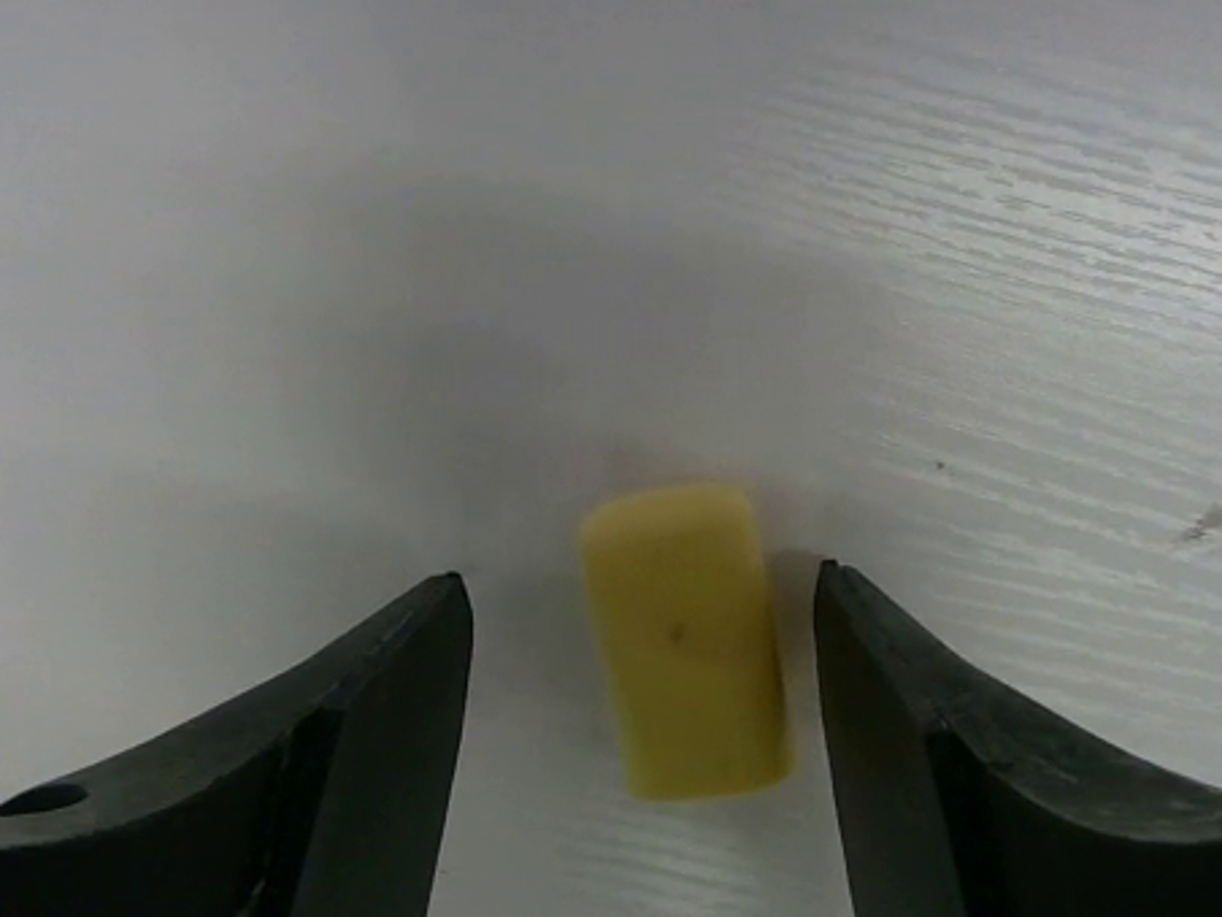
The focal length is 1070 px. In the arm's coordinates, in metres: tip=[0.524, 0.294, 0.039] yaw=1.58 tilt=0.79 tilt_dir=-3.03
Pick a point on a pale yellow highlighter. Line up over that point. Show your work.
Pale yellow highlighter: pixel (677, 574)
Going straight down, the gripper lands at: (641, 592)
Error right in the image ≈ 0.006 m
Error up in the image ≈ 0.004 m
Image right, in the arm's axes = (cos(yaw), sin(yaw)) = (cos(1.58), sin(1.58)) = (-0.009, 1.000)
Image up, in the arm's axes = (-sin(yaw), cos(yaw)) = (-1.000, -0.009)
Move = error right × image right + error up × image up = 0.006 × (-0.009, 1.000) + 0.004 × (-1.000, -0.009) = (-0.004, 0.006) m
Target = tip + move = (0.524, 0.294) + (-0.004, 0.006) = (0.520, 0.300) m
Length of the move = √((-0.004)² + 0.006²) = 0.007 m
Lined up before moving (within 0.02 m)? 0.007 < 0.02, so yes
